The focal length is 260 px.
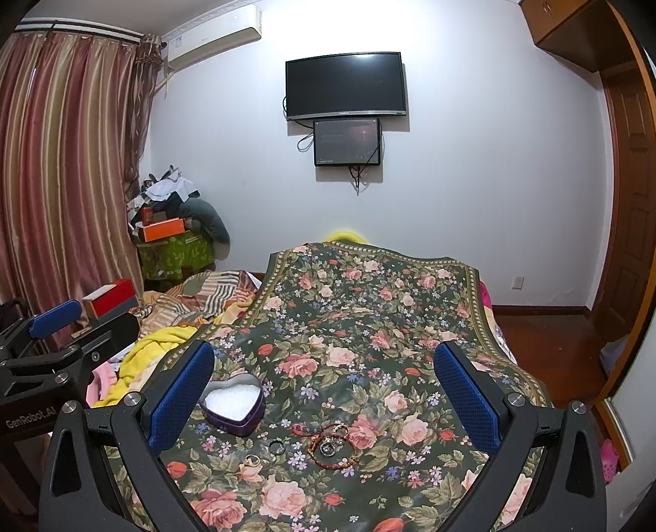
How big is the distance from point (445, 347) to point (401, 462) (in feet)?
0.758

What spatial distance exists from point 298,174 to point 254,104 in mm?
621

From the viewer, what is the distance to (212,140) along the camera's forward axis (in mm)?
1652

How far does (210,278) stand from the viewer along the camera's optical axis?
1235 millimetres

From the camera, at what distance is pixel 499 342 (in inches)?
25.29

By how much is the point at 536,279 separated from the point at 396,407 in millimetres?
1812

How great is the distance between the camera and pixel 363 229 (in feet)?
5.416

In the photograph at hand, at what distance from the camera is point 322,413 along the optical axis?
33.3 centimetres

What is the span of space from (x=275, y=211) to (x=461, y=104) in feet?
4.704

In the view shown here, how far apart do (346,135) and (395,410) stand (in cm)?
145.2

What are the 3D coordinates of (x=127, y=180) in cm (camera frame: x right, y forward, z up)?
(-165.0, 160.9, 72.3)

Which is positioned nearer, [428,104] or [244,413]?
[244,413]

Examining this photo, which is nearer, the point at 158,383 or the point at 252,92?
the point at 158,383

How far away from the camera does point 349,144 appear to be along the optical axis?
55.73 inches

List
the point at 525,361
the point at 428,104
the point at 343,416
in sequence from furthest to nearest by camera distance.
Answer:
the point at 428,104 > the point at 525,361 > the point at 343,416

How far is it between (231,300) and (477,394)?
3.682ft

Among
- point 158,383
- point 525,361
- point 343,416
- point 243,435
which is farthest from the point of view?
point 525,361

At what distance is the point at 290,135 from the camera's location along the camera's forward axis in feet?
5.056

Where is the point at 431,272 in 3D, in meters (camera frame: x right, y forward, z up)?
(0.361, 0.864, -0.023)

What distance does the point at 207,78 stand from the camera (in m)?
1.493

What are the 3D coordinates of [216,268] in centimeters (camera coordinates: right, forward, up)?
(-91.1, 199.9, -2.2)

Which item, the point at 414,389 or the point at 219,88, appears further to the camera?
the point at 219,88

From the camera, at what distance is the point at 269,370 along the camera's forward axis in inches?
15.90
